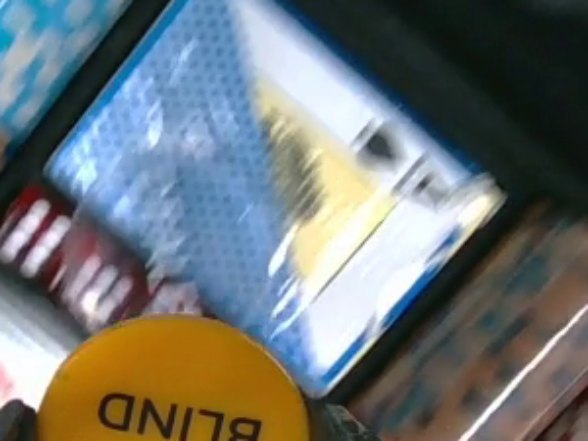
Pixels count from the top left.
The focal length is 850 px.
Give me the depth of pixel (524, 351). Answer in inches. around 7.8in
how far apart pixel (212, 361) and pixel (314, 312)
Answer in inches. around 3.0in
does pixel (247, 434) exceed 3.8in in distance from the camera
Reply YES or NO. YES
i need the depth for pixel (436, 191)
Answer in inches. around 8.3in
If I'm looking through this camera, how far away is pixel (77, 144)? Answer in inches. around 8.1in
For this image, determine the depth of pixel (212, 361). Answer in inches. around 5.4in
